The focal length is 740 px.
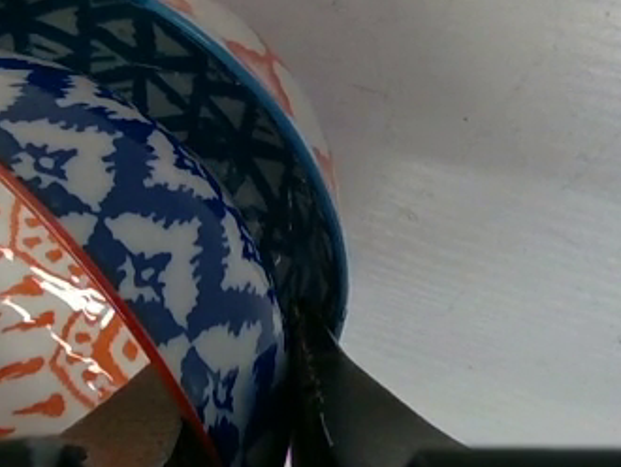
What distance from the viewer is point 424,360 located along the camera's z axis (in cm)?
22.0

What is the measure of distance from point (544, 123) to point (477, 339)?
0.069 metres

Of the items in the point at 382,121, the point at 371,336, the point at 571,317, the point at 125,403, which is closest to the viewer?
the point at 125,403

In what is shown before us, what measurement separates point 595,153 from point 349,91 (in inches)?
2.25

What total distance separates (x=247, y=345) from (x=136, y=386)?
1.7 cm

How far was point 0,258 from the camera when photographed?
6.76 inches

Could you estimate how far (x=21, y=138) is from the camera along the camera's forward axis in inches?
3.54

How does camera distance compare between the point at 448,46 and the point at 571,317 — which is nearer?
the point at 448,46

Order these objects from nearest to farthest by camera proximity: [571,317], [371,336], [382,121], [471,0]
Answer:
[471,0]
[382,121]
[571,317]
[371,336]

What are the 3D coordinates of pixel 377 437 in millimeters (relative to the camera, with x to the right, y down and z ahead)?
(7, 22, 81)

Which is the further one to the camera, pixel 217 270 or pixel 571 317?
pixel 571 317

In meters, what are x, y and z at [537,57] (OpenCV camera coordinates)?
(0.048, -0.038, 0.159)

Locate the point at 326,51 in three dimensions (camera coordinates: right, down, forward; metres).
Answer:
(0.003, -0.042, 0.169)

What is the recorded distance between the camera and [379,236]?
7.76 inches

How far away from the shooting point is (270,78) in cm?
12.9

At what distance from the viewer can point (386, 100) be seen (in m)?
0.173

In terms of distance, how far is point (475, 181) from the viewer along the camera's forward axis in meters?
0.181

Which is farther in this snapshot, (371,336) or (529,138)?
(371,336)

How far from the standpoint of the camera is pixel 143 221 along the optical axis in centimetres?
9.5

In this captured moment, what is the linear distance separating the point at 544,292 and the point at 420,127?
5.6 cm

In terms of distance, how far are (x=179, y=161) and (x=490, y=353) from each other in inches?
5.27

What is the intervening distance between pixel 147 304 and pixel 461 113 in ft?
0.339

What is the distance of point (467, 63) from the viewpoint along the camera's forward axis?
163mm
